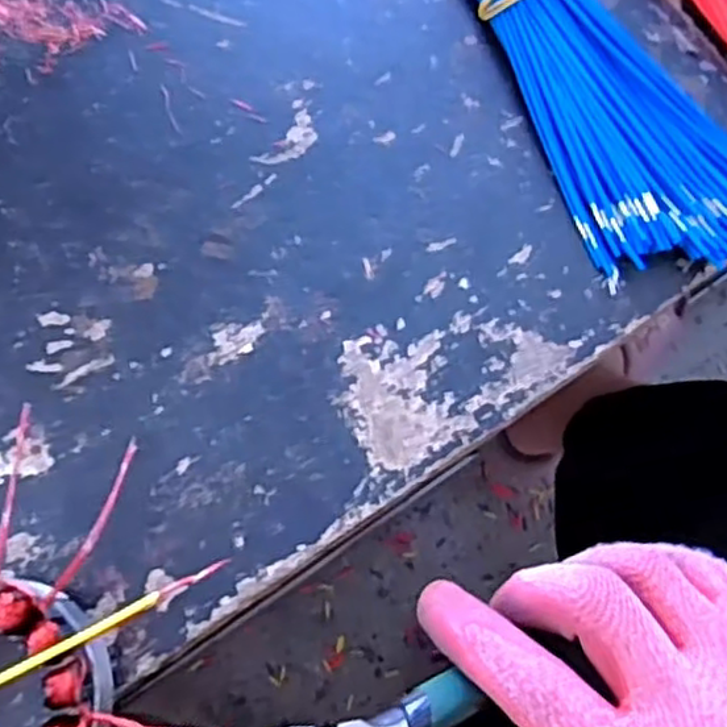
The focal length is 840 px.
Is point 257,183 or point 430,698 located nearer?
point 430,698

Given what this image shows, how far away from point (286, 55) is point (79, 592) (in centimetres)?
25.6

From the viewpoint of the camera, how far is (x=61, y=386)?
0.364 meters

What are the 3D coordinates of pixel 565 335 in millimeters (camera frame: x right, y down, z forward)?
(89, -13, 363)

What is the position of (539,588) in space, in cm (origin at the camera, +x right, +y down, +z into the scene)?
(5.2, 6.5, 25.1)

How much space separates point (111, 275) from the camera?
1.236 feet

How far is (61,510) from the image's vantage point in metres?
0.352

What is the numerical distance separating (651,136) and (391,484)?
19.8 centimetres

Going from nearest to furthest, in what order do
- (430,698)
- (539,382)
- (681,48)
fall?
(430,698)
(539,382)
(681,48)

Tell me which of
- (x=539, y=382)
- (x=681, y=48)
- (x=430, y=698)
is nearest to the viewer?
(x=430, y=698)

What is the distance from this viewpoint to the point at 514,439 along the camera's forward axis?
2.370 feet

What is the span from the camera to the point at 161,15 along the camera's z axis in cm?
40.7

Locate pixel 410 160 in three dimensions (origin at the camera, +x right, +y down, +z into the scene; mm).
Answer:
(22, -96, 386)

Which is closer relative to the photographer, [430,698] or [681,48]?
[430,698]

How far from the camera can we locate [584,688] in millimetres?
234

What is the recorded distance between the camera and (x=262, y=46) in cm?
40.2

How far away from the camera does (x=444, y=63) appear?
0.398m

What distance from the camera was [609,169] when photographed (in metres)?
0.370

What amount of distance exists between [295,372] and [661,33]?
0.805ft

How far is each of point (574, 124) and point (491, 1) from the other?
73 millimetres

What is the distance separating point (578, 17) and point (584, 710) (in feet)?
1.002

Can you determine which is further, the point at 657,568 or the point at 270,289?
the point at 270,289

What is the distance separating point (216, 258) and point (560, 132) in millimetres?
168
